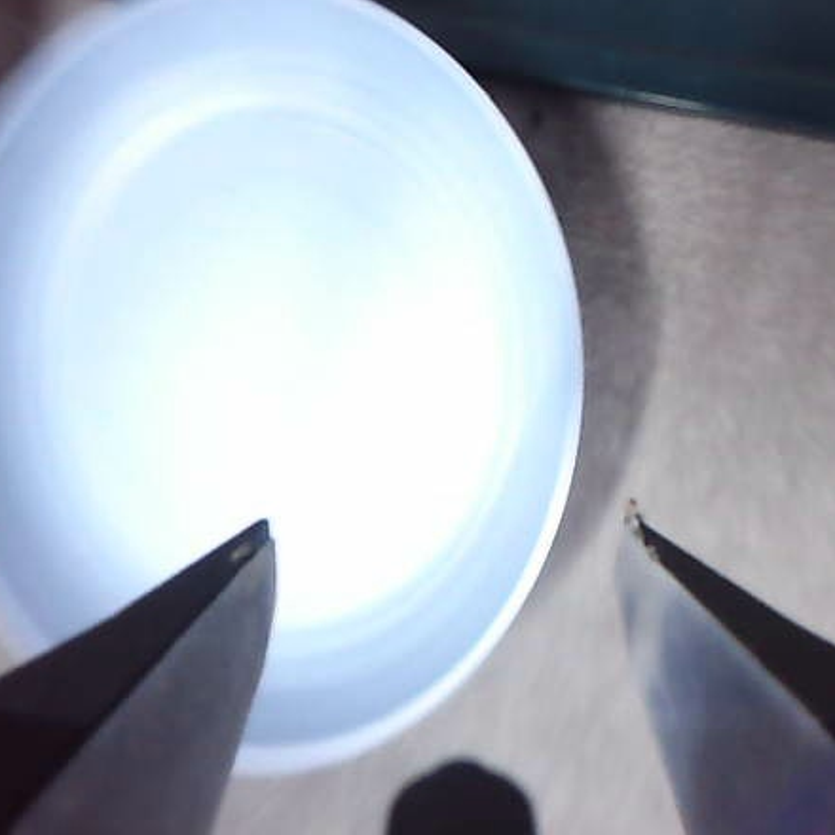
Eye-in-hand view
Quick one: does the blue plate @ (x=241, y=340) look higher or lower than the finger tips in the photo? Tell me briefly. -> The blue plate @ (x=241, y=340) is higher in the photo.
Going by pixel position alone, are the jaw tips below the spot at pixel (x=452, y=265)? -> Yes.
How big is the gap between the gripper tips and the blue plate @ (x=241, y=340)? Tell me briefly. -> Straight-line range from the fingertips to the blue plate @ (x=241, y=340): 132 mm.
